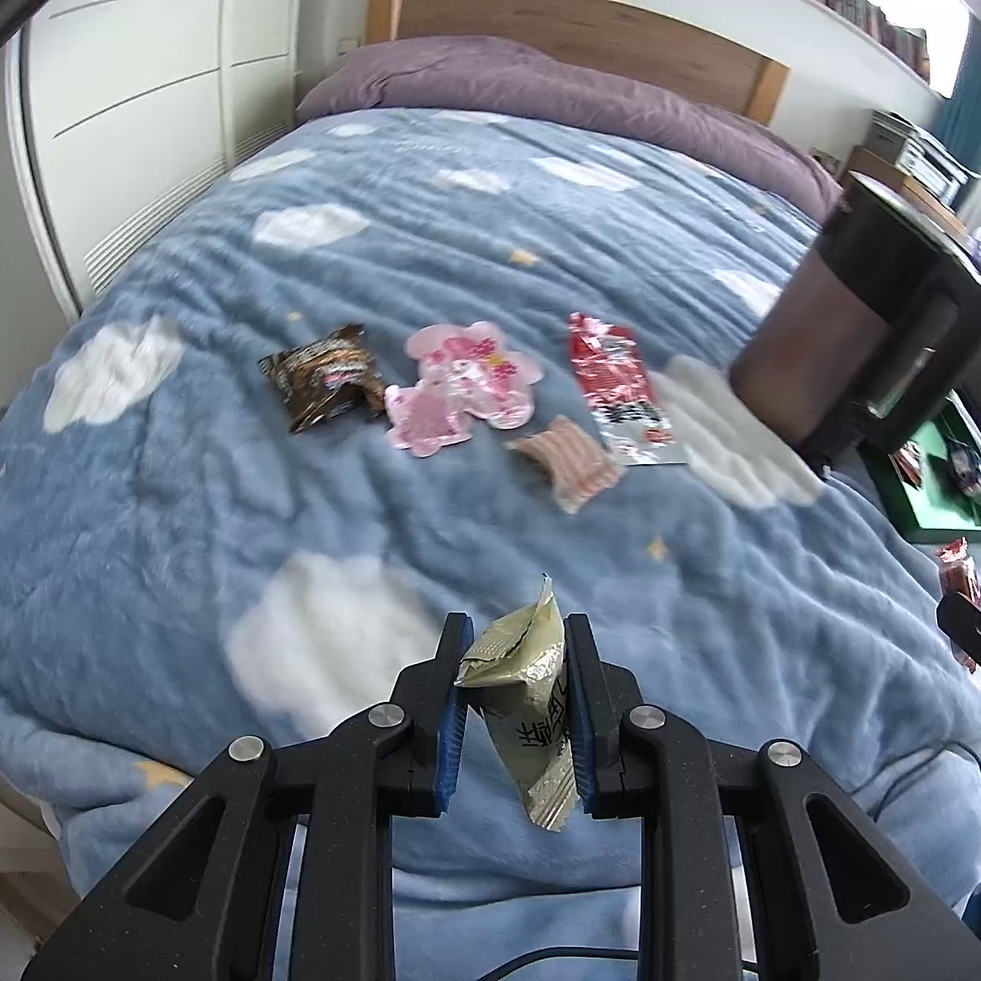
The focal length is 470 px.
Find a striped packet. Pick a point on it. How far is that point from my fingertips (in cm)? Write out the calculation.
Where the fingertips would meet: at (512, 631), depth ≈ 13.1 cm
Striped packet: at (571, 461), depth ≈ 27.9 cm
Ahead = object depth − fingertip depth = 27.9 − 13.1 = 14.8 cm
Right of the fingertips ≈ 3.6 cm
Down from the fingertips ≈ -6.4 cm
Total distance = √(ahead² + right² + down²) = √(14.8² + 3.6² + (-6.4)²) = 16.5 cm
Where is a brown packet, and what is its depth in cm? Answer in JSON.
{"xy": [324, 378], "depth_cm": 26.8}
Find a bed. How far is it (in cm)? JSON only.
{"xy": [156, 521], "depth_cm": 23.7}
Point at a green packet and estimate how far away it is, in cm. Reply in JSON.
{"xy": [527, 710], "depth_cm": 9.1}
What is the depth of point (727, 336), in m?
0.416
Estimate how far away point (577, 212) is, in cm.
50.9
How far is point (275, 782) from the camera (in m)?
0.061
